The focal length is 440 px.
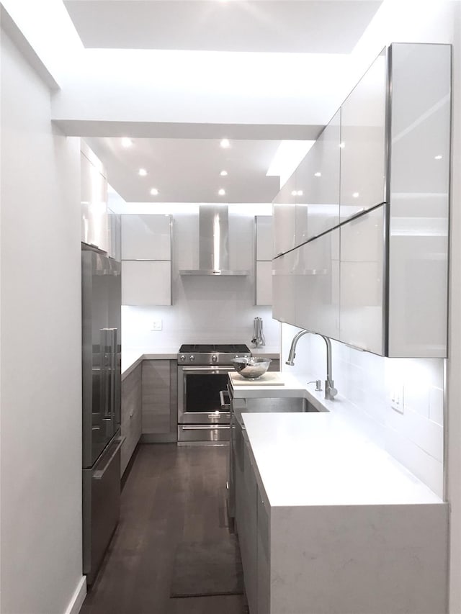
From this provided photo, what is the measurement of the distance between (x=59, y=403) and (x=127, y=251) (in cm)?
306

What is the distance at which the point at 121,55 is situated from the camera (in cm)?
183

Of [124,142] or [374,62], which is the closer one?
[374,62]

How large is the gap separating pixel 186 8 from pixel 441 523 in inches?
72.6

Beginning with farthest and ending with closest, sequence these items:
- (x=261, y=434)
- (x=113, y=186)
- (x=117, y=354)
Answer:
(x=113, y=186)
(x=117, y=354)
(x=261, y=434)

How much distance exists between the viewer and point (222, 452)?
174 inches

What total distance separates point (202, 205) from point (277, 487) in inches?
159

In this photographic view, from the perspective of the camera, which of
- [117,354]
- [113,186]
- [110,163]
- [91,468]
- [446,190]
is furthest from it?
[113,186]

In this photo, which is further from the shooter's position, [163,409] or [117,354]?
[163,409]

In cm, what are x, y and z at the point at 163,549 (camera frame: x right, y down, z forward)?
(-41, 148, 266)

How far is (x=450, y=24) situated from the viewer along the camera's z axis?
49.7 inches

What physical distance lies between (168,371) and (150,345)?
694 mm

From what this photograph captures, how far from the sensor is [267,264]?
493cm

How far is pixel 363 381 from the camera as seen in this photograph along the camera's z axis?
7.66 ft

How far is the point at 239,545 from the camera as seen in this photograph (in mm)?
2629

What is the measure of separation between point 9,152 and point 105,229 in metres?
1.42

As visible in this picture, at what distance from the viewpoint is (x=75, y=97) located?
71.7 inches

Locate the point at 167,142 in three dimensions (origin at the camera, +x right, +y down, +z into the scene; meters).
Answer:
(-0.41, -1.07, 2.83)

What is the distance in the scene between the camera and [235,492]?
2.81 metres

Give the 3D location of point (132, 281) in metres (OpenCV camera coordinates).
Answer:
(-1.08, -0.28, 4.80)

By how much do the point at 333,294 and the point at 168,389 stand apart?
10.6 feet

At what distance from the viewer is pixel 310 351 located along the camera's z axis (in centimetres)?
351

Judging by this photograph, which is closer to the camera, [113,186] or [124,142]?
[124,142]
